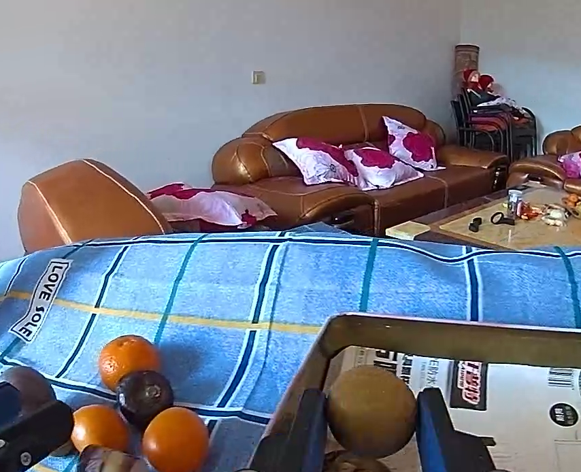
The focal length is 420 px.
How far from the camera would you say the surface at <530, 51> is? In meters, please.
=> 3.440 m
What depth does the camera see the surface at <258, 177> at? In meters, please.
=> 2.386 m
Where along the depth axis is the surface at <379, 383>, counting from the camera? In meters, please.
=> 0.107 m
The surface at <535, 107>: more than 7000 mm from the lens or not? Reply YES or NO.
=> NO
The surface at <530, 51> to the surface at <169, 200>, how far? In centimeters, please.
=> 383.7 cm
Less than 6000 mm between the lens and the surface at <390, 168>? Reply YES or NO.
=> YES
